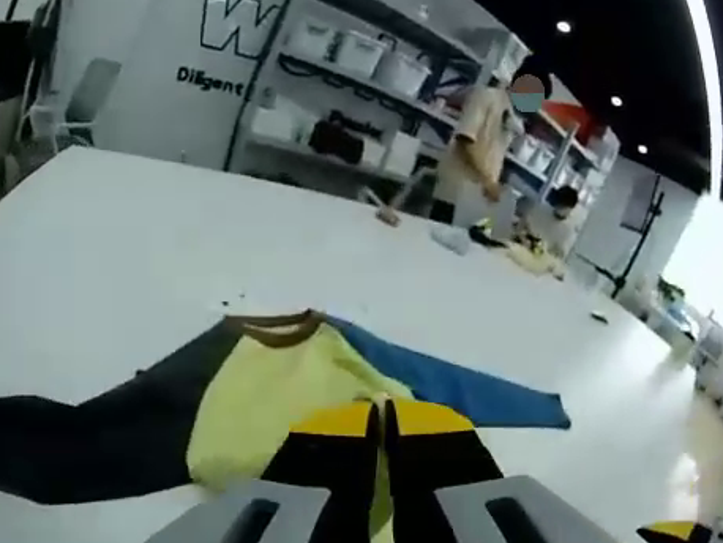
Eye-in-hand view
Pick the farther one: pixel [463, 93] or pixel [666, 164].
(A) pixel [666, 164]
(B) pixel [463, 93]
A
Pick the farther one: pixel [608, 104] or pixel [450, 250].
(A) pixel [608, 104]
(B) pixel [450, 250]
A
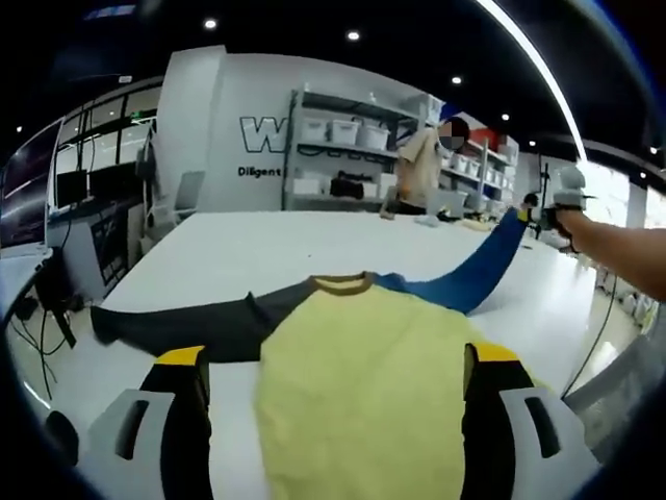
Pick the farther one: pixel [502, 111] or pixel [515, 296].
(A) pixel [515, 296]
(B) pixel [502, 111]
B
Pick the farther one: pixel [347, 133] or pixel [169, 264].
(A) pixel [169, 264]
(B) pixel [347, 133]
B
